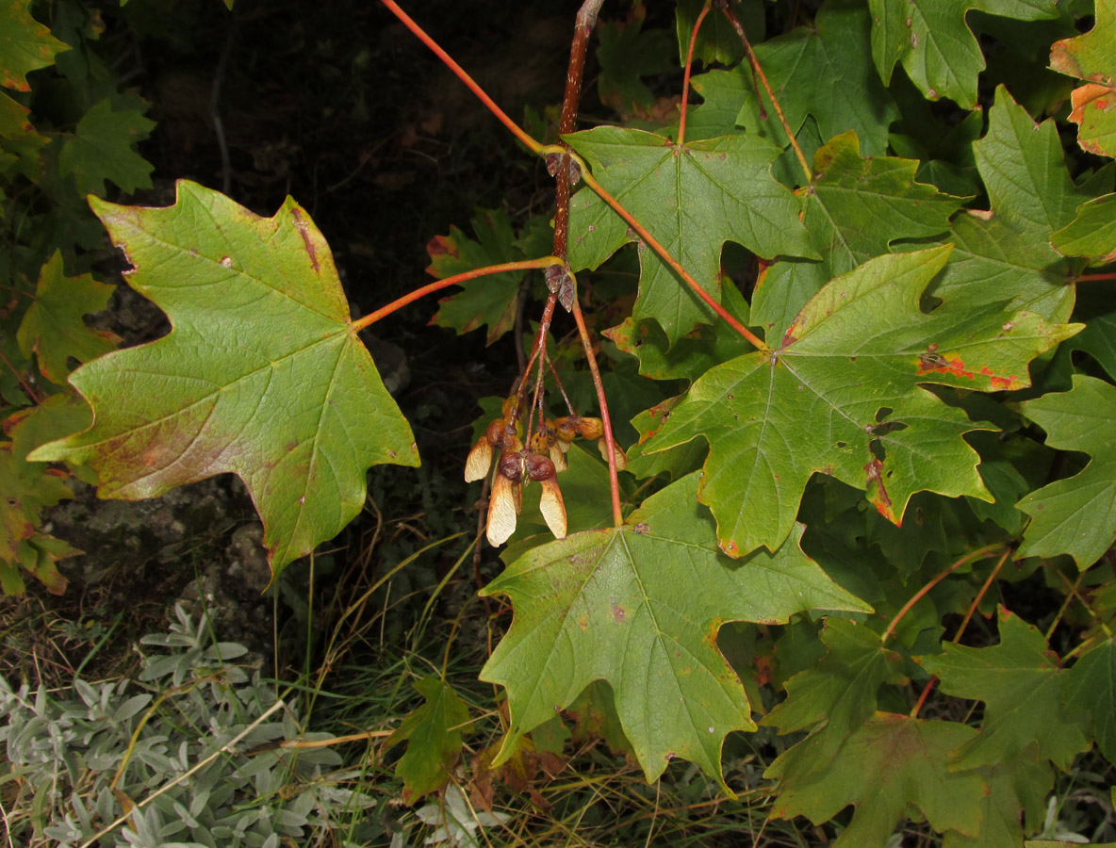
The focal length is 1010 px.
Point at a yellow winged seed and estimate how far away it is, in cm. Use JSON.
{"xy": [501, 511], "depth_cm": 23.1}
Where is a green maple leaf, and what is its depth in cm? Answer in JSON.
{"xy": [850, 400], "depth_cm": 22.5}
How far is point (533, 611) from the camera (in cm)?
23.0
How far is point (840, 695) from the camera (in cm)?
29.8
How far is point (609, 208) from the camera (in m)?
0.240
